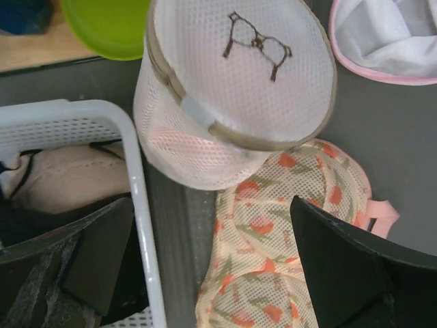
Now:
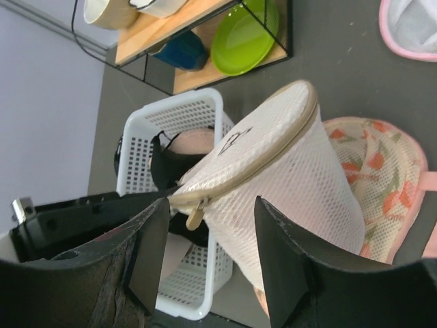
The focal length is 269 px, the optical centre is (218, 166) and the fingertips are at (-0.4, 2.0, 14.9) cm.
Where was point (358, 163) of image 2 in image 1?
[318, 199]
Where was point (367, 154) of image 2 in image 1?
[327, 188]
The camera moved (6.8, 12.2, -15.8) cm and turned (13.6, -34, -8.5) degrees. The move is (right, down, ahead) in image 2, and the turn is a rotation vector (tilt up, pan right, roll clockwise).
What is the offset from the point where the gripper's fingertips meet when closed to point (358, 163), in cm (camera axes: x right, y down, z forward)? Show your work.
Match in image 1: (318, 199)
Lens distortion: small
With the camera's turn undone = (318, 199) rotated by (-13.6, 34, 8.5) degrees = (602, 358)
Shift in x = 602 − 358 = 244 px
Pixels from centre = 602 − 218 = 384 px
Depth = (focal length × move right − pixels from centre × move ahead) / shift = (269 × 6.8 − 384 × (-15.8)) / 244 = (1829.2 − (-6067.2)) / 244 = 7896.4 / 244 = 32.4 cm
Right of the camera ≈ 17.0 cm
Down from the camera ≈ -0.3 cm
Offset = (right, down, depth) − fingertips = (17.0, -0.3, 32.4) − (-0.4, 2.0, 14.9) = (17.4, -2.3, 17.5) cm
Between the fingers? no
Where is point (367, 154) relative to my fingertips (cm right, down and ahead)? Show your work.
Match in image 1: (327, 188)
Lens distortion: small
With the camera's turn undone = (327, 188) rotated by (-13.6, 34, 8.5) degrees = (628, 344)
Shift in x = 628 − 367 = 261 px
Pixels from centre = 628 − 218 = 410 px
Depth = (focal length × move right − pixels from centre × move ahead) / shift = (269 × 6.8 − 410 × (-15.8)) / 261 = (1829.2 − (-6478)) / 261 = 8307.2 / 261 = 31.8 cm
Right of the camera ≈ 17.9 cm
Down from the camera ≈ -1.4 cm
Offset = (right, down, depth) − fingertips = (17.9, -1.4, 31.8) − (-0.4, 2.0, 14.9) = (18.3, -3.4, 16.9) cm
Between the fingers? no
